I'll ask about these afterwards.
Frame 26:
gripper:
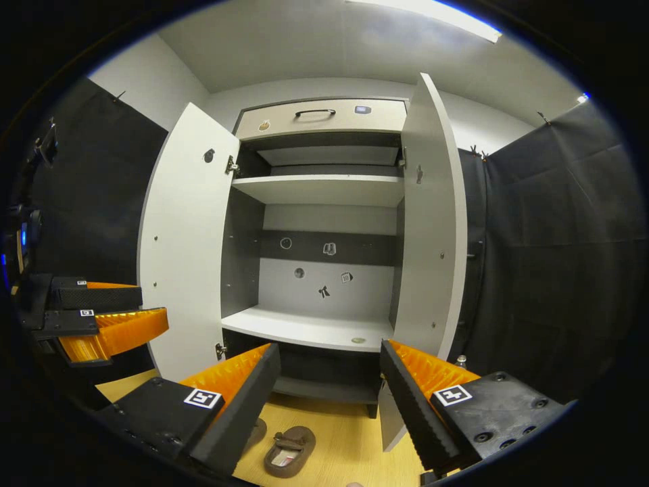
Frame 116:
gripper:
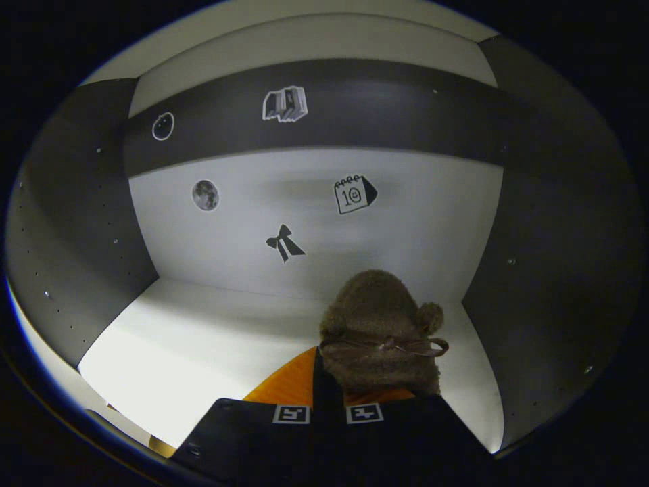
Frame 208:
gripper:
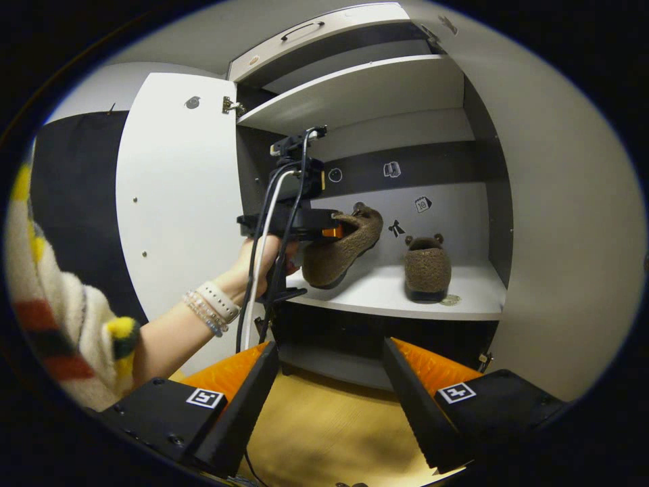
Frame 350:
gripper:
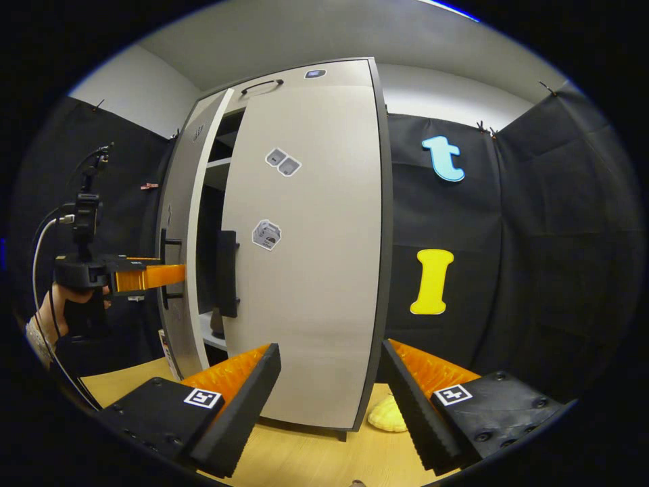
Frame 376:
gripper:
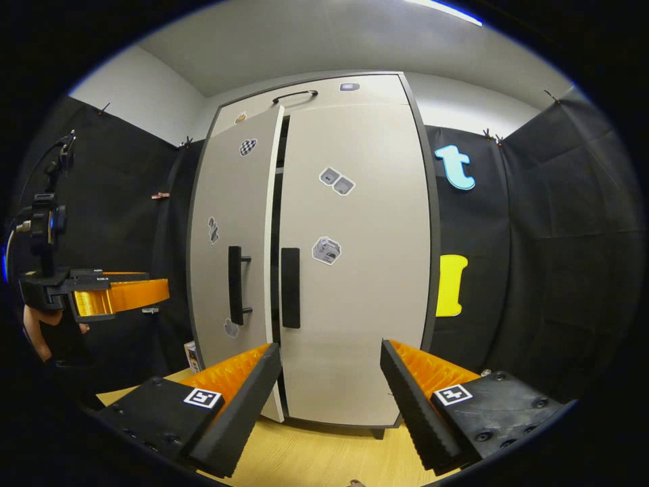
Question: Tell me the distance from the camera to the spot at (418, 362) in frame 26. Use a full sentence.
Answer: The distance between the lens and the spot at (418, 362) in frame 26 is 105 mm.

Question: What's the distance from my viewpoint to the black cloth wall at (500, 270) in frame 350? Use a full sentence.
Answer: Looking through the camera, the black cloth wall at (500, 270) in frame 350 is about 739 mm away.

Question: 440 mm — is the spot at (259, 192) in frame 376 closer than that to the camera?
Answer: Yes.

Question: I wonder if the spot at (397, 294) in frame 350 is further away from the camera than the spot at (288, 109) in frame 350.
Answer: Yes.

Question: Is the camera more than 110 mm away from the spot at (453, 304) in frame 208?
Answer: Yes.

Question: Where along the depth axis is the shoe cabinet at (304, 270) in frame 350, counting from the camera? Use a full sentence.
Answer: Measured from the camera, the shoe cabinet at (304, 270) in frame 350 is 312 mm away.

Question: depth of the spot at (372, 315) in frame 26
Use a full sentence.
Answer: The range from the camera to the spot at (372, 315) in frame 26 is 709 mm.

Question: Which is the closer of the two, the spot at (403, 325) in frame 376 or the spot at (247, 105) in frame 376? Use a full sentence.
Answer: In the comparison between the spot at (403, 325) in frame 376 and the spot at (247, 105) in frame 376, the closer to the camera is the spot at (403, 325) in frame 376.

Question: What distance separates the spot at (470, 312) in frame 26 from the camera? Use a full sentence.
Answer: The spot at (470, 312) in frame 26 has a depth from the camera of 942 mm.

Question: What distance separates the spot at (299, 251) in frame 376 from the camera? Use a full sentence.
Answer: Seen from the camera, the spot at (299, 251) in frame 376 lies at a depth of 324 mm.

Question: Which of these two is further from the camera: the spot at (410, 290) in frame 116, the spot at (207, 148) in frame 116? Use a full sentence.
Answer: Of the spot at (410, 290) in frame 116 and the spot at (207, 148) in frame 116, the one farther from the camera is the spot at (410, 290) in frame 116.

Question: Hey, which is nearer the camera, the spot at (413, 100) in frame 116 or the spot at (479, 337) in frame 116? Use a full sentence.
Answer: Comparing how far the spot at (413, 100) in frame 116 and the spot at (479, 337) in frame 116 are from the camera, the nearer is the spot at (413, 100) in frame 116.

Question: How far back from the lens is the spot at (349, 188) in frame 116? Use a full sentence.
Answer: The spot at (349, 188) in frame 116 has a depth from the camera of 200 mm.

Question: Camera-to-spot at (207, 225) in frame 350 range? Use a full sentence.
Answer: The camera sees the spot at (207, 225) in frame 350 at a depth of 591 mm.

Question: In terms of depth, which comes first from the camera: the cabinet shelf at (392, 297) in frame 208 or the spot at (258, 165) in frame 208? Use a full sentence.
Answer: Of the cabinet shelf at (392, 297) in frame 208 and the spot at (258, 165) in frame 208, the camera is closer to the cabinet shelf at (392, 297) in frame 208.

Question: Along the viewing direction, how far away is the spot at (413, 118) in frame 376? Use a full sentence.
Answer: From where the picture was taken, the spot at (413, 118) in frame 376 is about 337 mm away.

